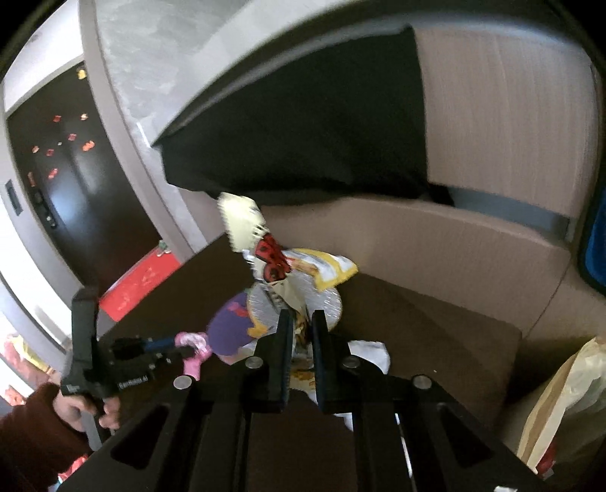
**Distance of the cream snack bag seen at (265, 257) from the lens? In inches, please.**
It's 5.8 in away.

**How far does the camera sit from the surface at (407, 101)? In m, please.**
Around 0.129 m.

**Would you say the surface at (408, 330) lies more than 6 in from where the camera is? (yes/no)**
yes

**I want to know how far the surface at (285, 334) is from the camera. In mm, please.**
It's about 93 mm away.

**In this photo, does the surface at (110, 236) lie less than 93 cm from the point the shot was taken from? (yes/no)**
no

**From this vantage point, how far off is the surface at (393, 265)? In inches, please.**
10.5 in.

